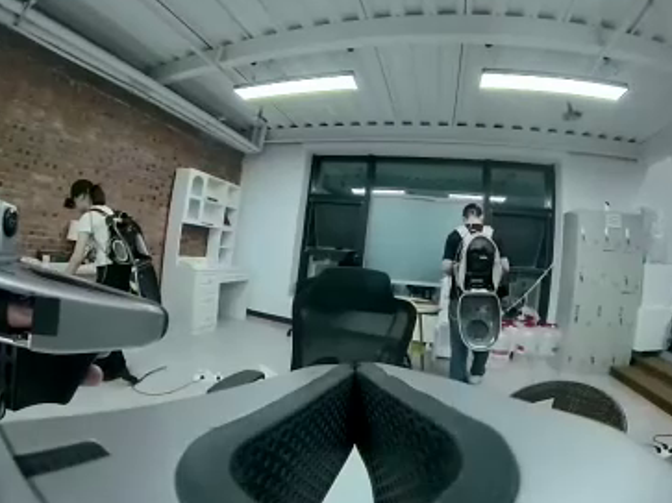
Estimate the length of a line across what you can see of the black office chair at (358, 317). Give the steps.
True span ~ 49.8 cm
Edges: (293, 317), (415, 317)
Apparent span = 415 - 293 = 122 px
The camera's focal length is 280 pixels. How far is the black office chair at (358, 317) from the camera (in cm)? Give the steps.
Distance from the camera = focal length * true span / apparent span = 280 * 49.8 / 122 = 114.3 cm
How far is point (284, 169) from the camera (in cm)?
407.8
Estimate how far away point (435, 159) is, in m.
3.876
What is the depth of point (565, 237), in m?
2.884
